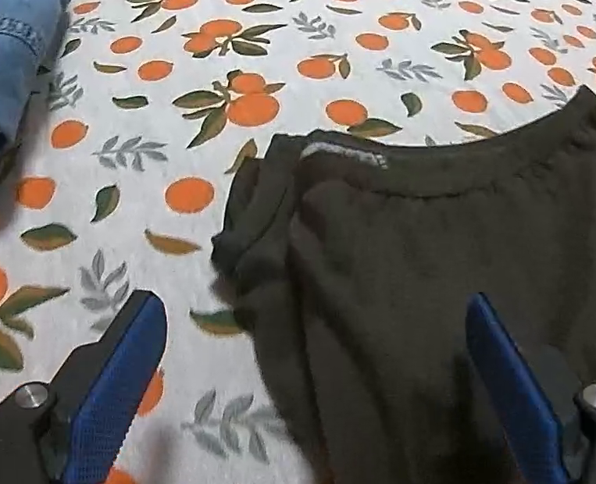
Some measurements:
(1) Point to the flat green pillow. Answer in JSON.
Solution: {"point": null}
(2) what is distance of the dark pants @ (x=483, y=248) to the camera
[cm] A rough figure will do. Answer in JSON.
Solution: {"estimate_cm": 16}
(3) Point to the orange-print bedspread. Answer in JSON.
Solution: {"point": [329, 30]}
